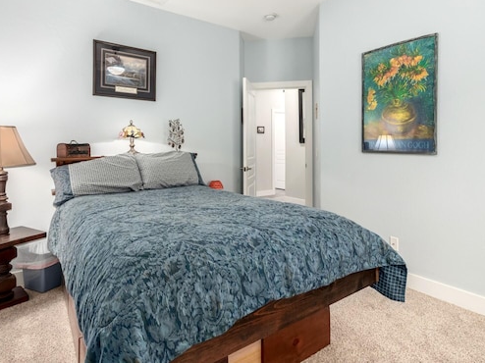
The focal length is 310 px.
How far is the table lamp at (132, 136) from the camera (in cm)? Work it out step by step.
Opposite edges: (120, 134), (137, 152)
True span ≈ 26.3 cm
Span in the image = √((137 - 120)² + (152 - 134)²) = 25 px
Distance from the camera = focal length · true span / span in the image = 310 · 26.3 / 25 = 326.1 cm
